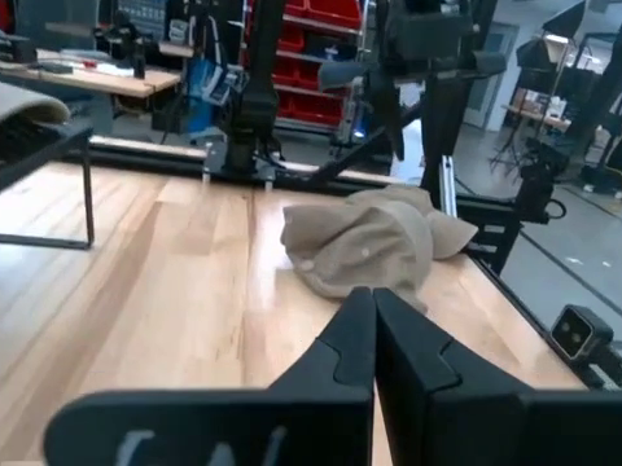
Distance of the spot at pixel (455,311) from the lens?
0.49 metres
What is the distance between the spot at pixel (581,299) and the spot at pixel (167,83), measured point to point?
2.72 metres
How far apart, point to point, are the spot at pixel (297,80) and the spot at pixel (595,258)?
3.49 metres
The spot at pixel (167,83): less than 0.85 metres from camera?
no
